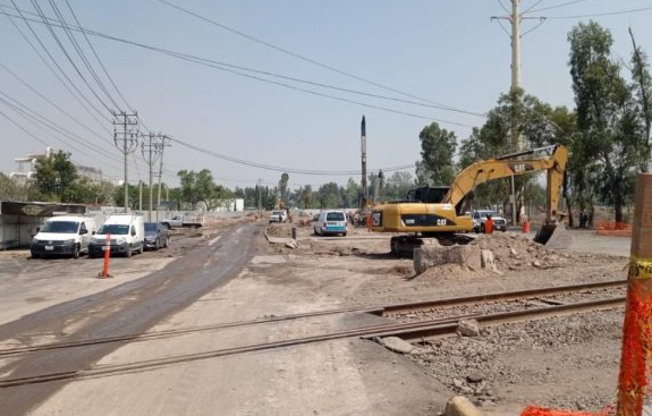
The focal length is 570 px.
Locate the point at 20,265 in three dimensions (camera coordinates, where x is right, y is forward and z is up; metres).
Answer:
(-13.01, 24.15, -2.47)

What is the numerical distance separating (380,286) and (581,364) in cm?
867

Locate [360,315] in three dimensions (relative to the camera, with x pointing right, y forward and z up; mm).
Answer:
(667, 11188, -2115)

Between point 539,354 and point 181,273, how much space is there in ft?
48.5

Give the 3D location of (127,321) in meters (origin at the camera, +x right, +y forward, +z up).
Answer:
(-3.78, 10.82, -2.16)

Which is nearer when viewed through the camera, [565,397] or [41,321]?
[565,397]

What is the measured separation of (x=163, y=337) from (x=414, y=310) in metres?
5.11

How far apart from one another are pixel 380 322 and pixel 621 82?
158ft

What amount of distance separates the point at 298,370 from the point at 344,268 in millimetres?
14681

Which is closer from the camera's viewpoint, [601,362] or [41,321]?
[601,362]

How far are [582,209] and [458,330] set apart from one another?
51.8 m

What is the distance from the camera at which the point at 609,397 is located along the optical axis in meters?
6.02

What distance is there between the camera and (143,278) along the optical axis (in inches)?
745

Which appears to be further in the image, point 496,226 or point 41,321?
point 496,226

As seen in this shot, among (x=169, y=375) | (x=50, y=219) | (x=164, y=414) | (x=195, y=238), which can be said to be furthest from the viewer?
(x=195, y=238)

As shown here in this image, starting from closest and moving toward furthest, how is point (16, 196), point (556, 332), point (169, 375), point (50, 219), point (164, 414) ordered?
point (164, 414)
point (169, 375)
point (556, 332)
point (50, 219)
point (16, 196)

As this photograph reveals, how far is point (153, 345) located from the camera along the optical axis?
28.6 ft

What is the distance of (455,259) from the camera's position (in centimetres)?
1734

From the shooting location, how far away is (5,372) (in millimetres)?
7205

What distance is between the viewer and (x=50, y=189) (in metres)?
59.3

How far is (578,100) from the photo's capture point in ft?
171

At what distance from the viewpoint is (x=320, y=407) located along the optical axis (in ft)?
19.3

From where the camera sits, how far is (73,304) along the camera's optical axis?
13.1 metres
